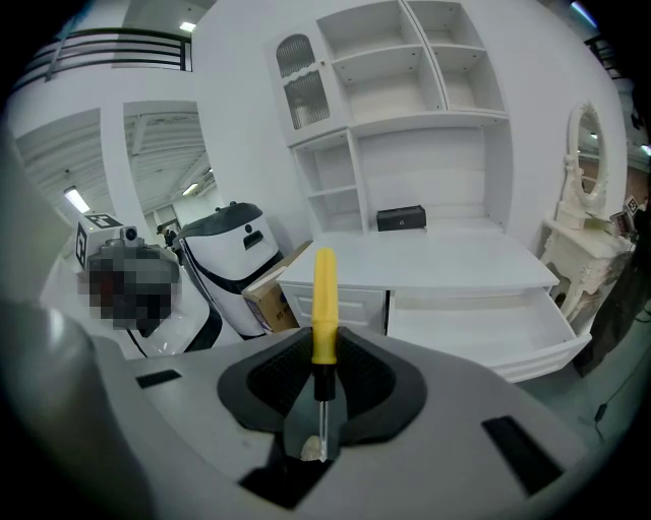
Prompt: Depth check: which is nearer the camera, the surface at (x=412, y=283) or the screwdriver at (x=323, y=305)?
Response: The screwdriver at (x=323, y=305)

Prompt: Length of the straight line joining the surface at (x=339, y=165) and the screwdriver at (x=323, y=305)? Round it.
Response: About 0.89m

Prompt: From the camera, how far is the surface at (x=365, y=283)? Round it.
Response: About 0.44m

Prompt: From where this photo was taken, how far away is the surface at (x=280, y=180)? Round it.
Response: About 1.02m

